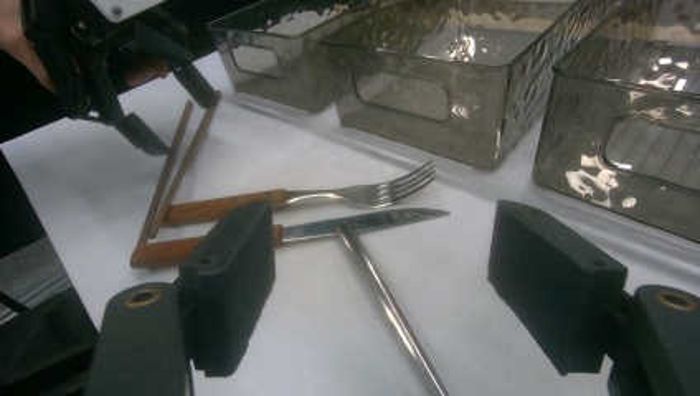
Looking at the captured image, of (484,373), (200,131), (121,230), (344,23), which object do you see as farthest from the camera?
(200,131)

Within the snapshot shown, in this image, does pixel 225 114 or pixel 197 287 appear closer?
pixel 197 287

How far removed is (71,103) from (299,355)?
0.778 ft

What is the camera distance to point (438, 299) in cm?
18.7

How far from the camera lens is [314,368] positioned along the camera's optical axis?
17.1 cm

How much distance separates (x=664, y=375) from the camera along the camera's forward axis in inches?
1.98

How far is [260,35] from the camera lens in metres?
0.334

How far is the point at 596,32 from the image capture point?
0.680ft

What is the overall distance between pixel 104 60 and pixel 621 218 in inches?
14.12

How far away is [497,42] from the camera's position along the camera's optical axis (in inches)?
16.01

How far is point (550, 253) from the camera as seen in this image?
7.6 centimetres

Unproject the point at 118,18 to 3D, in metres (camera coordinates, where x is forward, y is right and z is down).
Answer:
(0.248, -0.161, -0.125)

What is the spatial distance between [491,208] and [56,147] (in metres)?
0.456

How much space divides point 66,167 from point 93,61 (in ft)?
0.534

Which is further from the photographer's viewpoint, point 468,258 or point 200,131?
point 200,131

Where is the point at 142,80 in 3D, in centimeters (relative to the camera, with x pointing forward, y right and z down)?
(31.2, -18.1, -10.3)

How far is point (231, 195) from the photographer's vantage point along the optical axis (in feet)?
0.924
